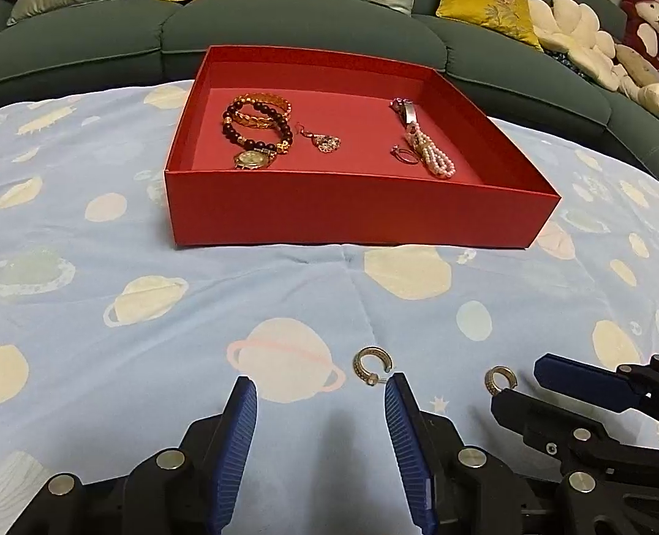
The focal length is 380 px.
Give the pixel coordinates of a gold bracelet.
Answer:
[280, 105]

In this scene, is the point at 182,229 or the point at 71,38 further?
the point at 71,38

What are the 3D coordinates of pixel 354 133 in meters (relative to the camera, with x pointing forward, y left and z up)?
(0.320, -0.022, 0.119)

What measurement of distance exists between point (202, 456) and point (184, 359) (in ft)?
0.276

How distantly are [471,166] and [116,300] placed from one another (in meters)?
0.297

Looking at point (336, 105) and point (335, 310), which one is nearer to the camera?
point (335, 310)

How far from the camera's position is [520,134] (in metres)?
0.417

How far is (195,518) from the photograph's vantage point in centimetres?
6.1

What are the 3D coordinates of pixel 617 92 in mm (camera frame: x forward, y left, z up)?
(1137, -1220, 771)

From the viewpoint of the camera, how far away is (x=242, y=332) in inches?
6.72

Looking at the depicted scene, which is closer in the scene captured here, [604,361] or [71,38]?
[604,361]

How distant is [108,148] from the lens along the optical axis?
0.256 m

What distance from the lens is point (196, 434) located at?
0.088 meters

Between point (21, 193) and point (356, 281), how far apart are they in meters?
0.249

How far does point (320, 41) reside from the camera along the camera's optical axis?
0.768m

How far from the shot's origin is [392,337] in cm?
18.3

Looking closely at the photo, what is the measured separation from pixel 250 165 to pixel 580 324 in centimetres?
24.2

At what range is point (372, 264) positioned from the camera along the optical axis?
8.40 inches

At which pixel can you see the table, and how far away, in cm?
(15, 225), 18.8 cm
